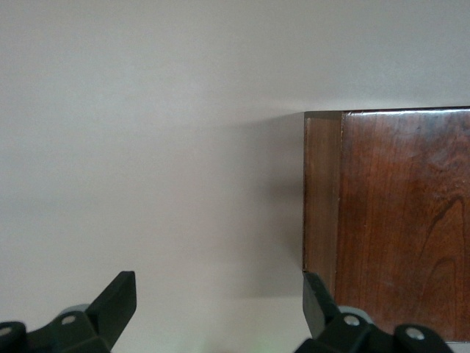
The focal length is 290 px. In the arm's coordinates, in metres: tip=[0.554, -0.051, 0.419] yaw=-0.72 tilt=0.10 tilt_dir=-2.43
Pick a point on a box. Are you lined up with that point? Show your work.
Box: pixel (396, 220)
Going straight down, the gripper lands at: (235, 170)
Gap right in the picture ≈ 0.220 m
Gap up in the picture ≈ -0.037 m
Picture right, in the arm's axes = (cos(yaw), sin(yaw)) = (cos(-0.72), sin(-0.72)) = (0.752, -0.659)
Picture up, in the arm's axes = (-sin(yaw), cos(yaw)) = (0.659, 0.752)
Move = gap right * picture right + gap up * picture up = 0.220 * (0.752, -0.659) + (-0.037) * (0.659, 0.752) = (0.141, -0.173) m
Target = tip + move = (0.554, -0.051) + (0.141, -0.173) = (0.695, -0.224) m
Distance to move = sqrt(0.141^2 + (-0.173)^2) = 0.223 m
Lined up (within 0.02 m)? 0.223 >= 0.02, so no
